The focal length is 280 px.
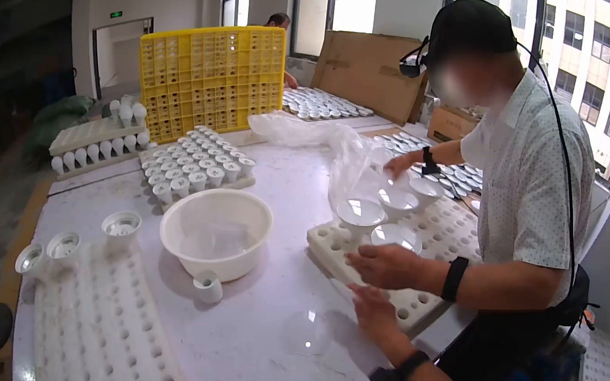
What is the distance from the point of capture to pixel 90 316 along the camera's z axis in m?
0.459

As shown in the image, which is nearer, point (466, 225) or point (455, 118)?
point (466, 225)

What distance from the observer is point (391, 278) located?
415 millimetres

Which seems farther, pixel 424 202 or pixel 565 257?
pixel 424 202

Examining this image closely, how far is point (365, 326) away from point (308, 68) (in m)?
3.238

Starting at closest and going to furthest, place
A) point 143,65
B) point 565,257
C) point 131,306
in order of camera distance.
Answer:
point 565,257 → point 131,306 → point 143,65

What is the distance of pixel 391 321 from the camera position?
43.8 cm

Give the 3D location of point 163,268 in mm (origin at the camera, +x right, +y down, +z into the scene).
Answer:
(-376, 203, 657)

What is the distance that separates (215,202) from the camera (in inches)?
30.83

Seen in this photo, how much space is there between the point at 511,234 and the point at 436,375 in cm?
29.4

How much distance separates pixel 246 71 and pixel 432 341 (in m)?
1.466

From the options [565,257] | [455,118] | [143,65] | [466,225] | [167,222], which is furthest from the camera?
[455,118]

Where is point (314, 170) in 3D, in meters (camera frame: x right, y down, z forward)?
(0.041, -0.085, 1.184)

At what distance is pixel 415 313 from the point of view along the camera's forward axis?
52.0 cm

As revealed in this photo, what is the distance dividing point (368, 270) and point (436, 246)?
37.0 cm

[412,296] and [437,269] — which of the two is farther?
[412,296]

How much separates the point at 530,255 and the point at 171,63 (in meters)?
1.510

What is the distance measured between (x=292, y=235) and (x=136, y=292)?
0.467 meters

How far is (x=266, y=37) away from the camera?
1375mm

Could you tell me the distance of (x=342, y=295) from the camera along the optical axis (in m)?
0.634

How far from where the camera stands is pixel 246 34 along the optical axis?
129.8cm

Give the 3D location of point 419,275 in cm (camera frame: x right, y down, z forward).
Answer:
(17.8, 13.1, 40.0)

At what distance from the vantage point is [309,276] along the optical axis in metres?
0.692
